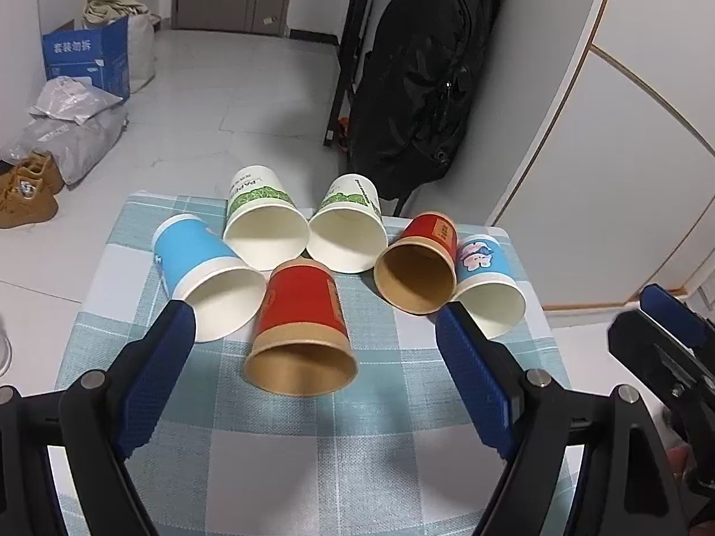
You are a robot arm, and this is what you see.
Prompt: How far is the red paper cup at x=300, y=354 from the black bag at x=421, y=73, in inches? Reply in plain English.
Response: Approximately 16.9 inches.

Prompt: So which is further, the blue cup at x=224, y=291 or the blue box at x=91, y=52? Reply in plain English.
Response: The blue box.

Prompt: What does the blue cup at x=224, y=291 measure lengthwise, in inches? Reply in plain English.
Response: About 3.9 inches, I think.

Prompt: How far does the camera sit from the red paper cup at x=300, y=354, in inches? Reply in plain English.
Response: I'd say 9.5 inches.

